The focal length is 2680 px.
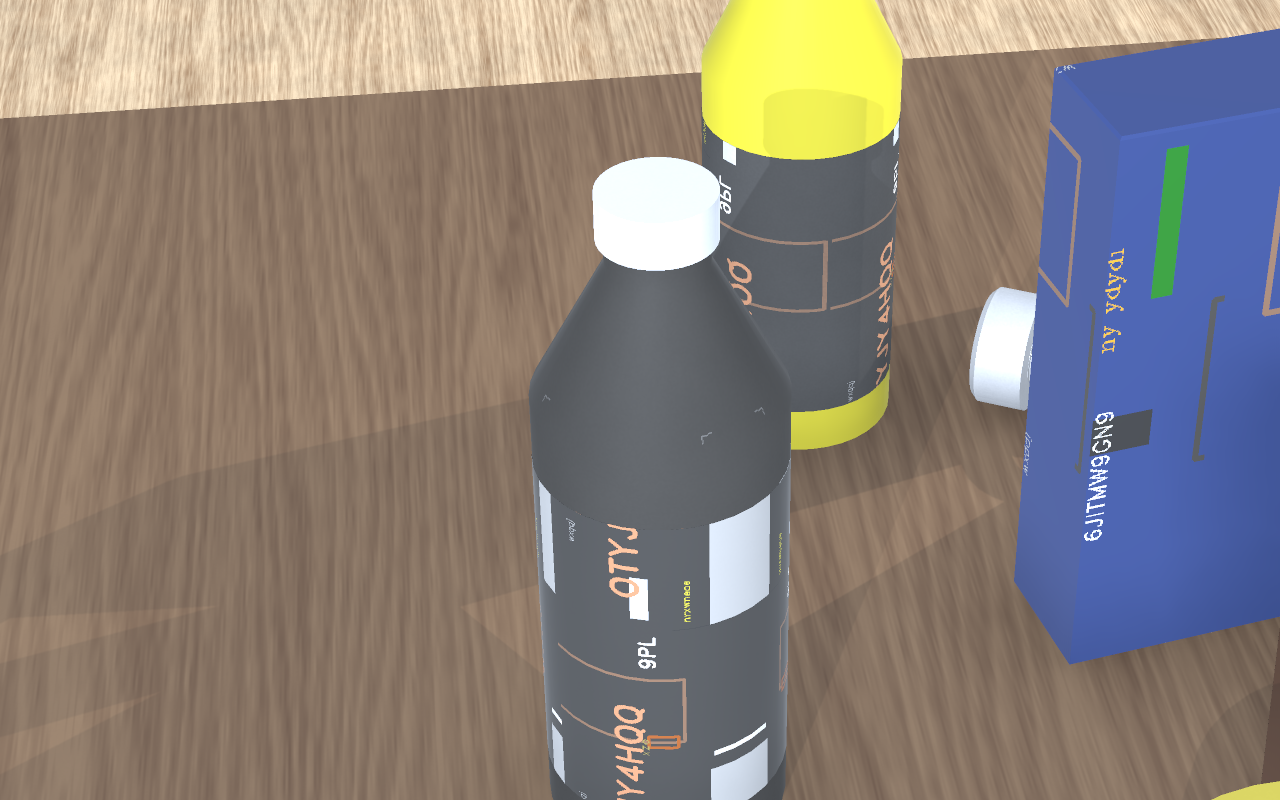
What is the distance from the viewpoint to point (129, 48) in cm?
271.3

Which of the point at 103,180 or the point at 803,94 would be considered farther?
the point at 103,180

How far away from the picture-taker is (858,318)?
0.84 m

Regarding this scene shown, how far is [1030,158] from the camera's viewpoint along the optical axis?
1.01 metres

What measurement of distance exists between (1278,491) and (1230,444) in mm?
27

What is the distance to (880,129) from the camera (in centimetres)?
80.5

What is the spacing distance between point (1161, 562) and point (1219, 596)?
2.7cm

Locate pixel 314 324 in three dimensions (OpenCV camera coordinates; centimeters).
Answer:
(-11.2, -2.6, 92.6)

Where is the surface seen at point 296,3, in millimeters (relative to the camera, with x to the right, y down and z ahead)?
(-357, -412, 2786)

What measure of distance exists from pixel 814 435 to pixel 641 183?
0.24 metres

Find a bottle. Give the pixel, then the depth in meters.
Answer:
(662, 511), 0.645 meters

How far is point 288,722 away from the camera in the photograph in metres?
0.76

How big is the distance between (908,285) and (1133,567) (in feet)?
0.68

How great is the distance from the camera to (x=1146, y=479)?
2.426 ft

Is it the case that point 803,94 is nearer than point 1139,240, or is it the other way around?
point 1139,240

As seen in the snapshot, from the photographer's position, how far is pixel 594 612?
26.39 inches

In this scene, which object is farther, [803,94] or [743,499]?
[803,94]

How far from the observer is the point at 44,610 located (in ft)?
2.64
